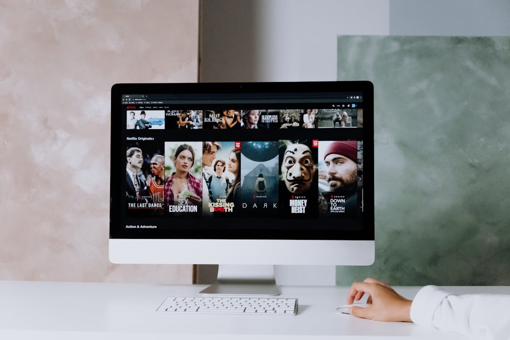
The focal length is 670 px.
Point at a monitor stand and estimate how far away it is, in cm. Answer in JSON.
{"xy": [244, 281], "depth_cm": 162.3}
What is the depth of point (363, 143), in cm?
154.5
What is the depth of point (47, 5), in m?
1.900
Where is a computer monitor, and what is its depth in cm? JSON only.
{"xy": [241, 175], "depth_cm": 155.6}
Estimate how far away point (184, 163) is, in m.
1.568
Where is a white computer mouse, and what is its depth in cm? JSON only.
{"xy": [347, 307], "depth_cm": 142.7}
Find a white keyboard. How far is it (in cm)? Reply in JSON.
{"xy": [229, 305], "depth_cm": 139.1}
